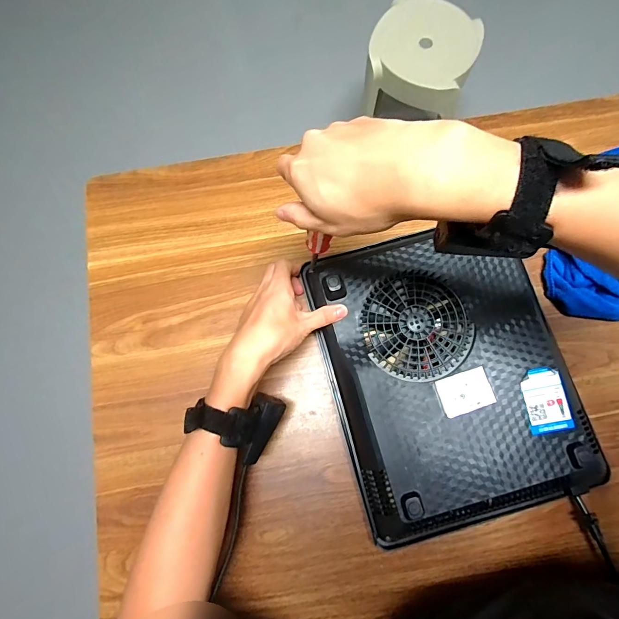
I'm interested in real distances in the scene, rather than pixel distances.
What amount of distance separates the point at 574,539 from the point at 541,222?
40.4cm

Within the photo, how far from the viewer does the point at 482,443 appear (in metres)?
0.373

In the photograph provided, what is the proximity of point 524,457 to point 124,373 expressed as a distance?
0.472 meters

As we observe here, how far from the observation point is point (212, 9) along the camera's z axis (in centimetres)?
190.2

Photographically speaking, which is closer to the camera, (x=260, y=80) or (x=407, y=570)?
(x=407, y=570)

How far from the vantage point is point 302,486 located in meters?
0.432

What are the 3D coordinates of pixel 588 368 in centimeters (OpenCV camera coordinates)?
(34.1, 7.2, 42.6)

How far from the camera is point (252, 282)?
0.487m

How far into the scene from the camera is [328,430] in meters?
0.442

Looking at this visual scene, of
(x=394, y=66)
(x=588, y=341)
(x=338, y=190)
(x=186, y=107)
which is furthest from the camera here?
(x=186, y=107)

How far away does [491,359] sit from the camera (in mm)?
390

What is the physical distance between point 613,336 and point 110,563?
2.151 ft

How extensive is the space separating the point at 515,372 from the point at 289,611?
36.3cm

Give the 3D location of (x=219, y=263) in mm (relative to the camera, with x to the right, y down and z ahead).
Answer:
(-117, -60, 494)

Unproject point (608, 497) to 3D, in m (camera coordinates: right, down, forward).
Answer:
(0.344, 0.217, 0.398)

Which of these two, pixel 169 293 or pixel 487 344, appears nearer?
pixel 487 344

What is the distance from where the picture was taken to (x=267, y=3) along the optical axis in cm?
182.7

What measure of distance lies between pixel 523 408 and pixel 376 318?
184 mm

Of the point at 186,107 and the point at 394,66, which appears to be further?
the point at 186,107

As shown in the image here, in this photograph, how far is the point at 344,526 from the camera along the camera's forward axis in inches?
16.51

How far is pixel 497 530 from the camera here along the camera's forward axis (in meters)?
0.403

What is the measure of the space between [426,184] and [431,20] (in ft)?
3.160

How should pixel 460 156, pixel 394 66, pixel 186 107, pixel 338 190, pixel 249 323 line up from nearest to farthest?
pixel 460 156, pixel 338 190, pixel 249 323, pixel 394 66, pixel 186 107
